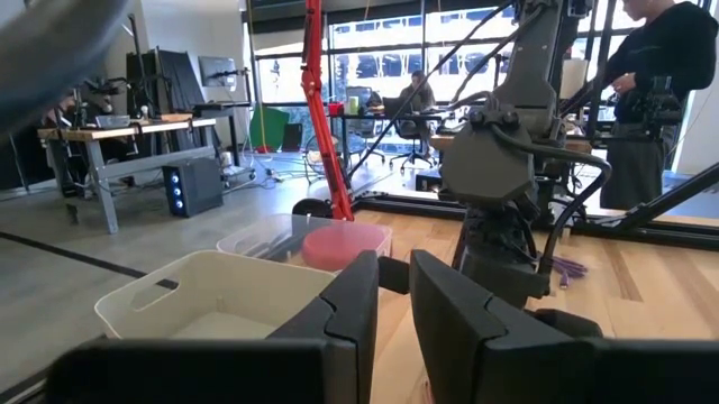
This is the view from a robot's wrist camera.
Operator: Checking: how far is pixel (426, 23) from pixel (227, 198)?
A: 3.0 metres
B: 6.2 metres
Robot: A: 3.0 metres
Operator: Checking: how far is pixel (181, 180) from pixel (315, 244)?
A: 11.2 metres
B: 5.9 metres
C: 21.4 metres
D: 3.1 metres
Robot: D: 3.1 metres
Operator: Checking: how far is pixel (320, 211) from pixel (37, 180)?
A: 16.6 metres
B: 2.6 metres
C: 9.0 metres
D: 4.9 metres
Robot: D: 4.9 metres
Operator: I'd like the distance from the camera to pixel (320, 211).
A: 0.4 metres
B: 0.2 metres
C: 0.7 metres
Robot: C: 0.7 metres
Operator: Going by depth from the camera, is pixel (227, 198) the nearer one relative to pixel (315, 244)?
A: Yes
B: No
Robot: B: No
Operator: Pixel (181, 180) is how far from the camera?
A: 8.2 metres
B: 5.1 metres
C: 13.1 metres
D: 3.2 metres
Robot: D: 3.2 metres
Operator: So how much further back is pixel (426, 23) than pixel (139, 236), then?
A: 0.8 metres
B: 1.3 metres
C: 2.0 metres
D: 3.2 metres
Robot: B: 1.3 metres
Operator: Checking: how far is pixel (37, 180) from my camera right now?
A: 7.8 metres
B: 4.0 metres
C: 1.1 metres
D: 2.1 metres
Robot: B: 4.0 metres
